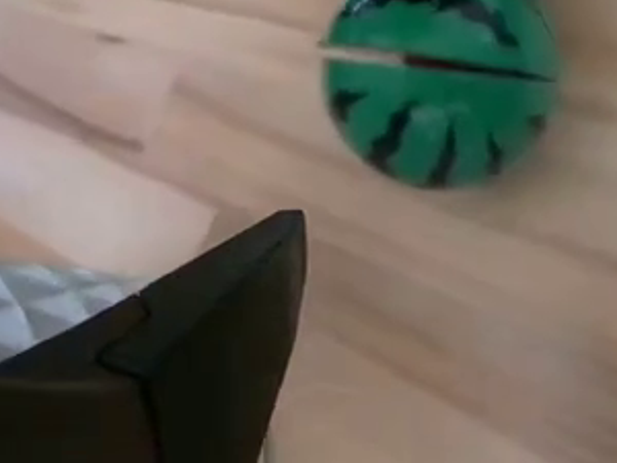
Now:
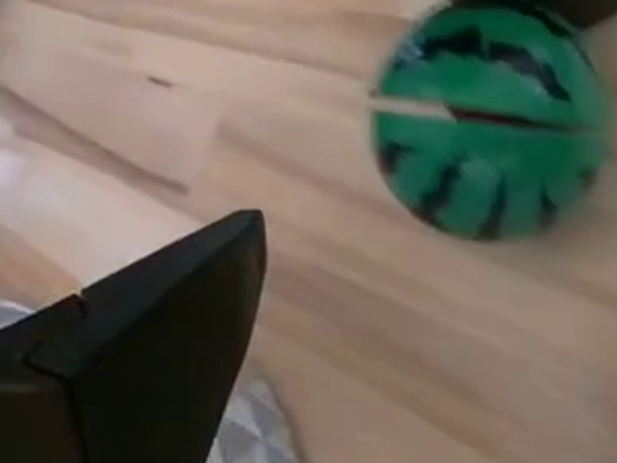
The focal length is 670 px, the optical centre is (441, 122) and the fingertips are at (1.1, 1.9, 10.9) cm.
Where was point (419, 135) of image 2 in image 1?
[370, 83]
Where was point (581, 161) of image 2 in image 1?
[529, 109]
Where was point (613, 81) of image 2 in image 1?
[564, 32]
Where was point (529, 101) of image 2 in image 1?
[479, 48]
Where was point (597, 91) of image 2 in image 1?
[546, 40]
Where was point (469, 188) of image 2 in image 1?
[419, 135]
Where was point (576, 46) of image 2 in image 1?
out of view
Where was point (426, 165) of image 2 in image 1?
[377, 114]
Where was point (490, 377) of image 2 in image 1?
[443, 323]
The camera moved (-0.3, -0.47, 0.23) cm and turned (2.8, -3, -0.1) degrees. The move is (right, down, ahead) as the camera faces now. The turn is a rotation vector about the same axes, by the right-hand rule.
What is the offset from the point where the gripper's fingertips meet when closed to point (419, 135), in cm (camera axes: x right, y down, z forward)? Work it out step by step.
Same point in image 1: (370, 83)
Lens distortion: small
Corrected for the turn = (370, 83) rotated by (-2.8, 3, 0.1) degrees = (405, 116)
Shift in y = 116 − 135 = -19 px
Pixels from centre = 116 − 122 = -6 px
Depth = (focal length × move down − pixels from centre × move ahead) / shift = (670 × (-0.47) − (-6) × 0.23) / (-19) = (-314.9 − (-1.38)) / (-19) = -313.52 / (-19) = 16.5 cm
Right of the camera = (x − centre x) × depth / focal length = (419 − 441) × 16.5 / 670 = -0.5 cm
Down from the camera = (y − centre y) × depth / focal length = (135 − 122) × 16.5 / 670 = 0.3 cm
From the fingertips = (right, down, depth) − fingertips = (-0.5, 0.3, 16.5) − (1.1, 1.9, 10.9) = (-1.6, -1.6, 5.6) cm
If I closed now, would that point be between the fingertips? no
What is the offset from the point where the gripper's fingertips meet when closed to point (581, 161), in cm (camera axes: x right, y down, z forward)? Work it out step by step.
Same point in image 1: (529, 109)
Lens distortion: small
Corrected for the turn = (529, 109) rotated by (-2.8, 3, 0.1) degrees = (565, 142)
Shift in y = 142 − 161 = -19 px
Pixels from centre = 142 − 122 = 20 px
Depth = (focal length × move down − pixels from centre × move ahead) / shift = (670 × (-0.47) − 20 × 0.23) / (-19) = (-314.9 − 4.6) / (-19) = -319.5 / (-19) = 16.8 cm
Right of the camera = (x − centre x) × depth / focal length = (581 − 441) × 16.8 / 670 = 3.5 cm
Down from the camera = (y − centre y) × depth / focal length = (161 − 122) × 16.8 / 670 = 1.0 cm
From the fingertips = (right, down, depth) − fingertips = (3.5, 1.0, 16.8) − (1.1, 1.9, 10.9) = (2.4, -0.9, 5.9) cm
If I closed now, would that point be between the fingertips? no
